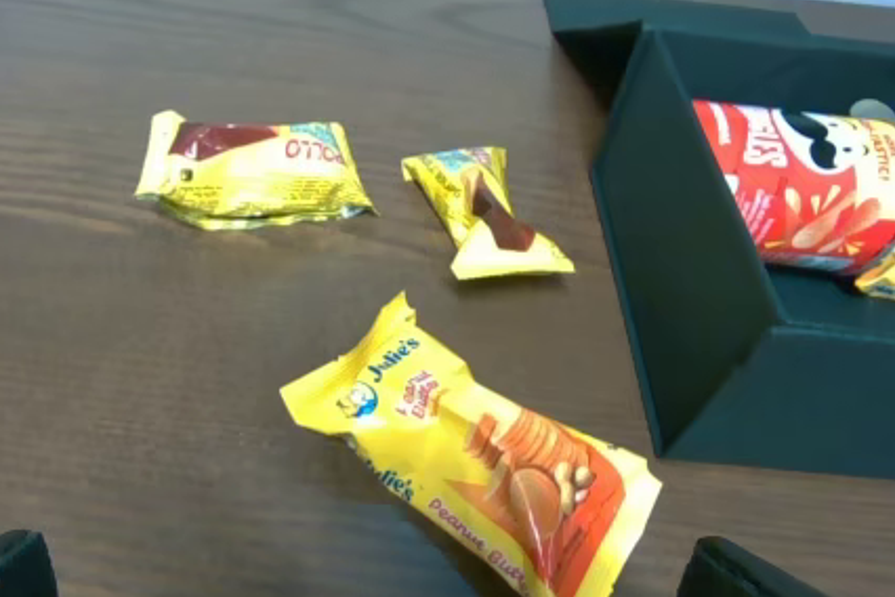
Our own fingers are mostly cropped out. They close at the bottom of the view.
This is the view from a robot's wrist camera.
- The gripper must shift which way to line up with the box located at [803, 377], left or right?
- From the hand's current position, the box is to the right.
- Which way and how far, on each of its three axes, should the hand travel to reach the yellow Apollo cake packet located at [234, 173]?
- Seen from the gripper's frame, the fingertips reach the yellow Apollo cake packet located at [234, 173] by moving 56 mm to the left, 2 mm up and 227 mm forward.
- With depth held fixed, what translation aligns the gripper with the can?
- To face the can head-on, the hand should translate 186 mm to the right and 9 mm up.
- How far does the hand have to reach forward to get level with the can?
- The forward distance from the fingertips along the approach axis to the can is 201 mm.
- How far forward until the jaws are level with the box?
- Measured along the approach axis, the fingertips are short of the box by 110 mm.
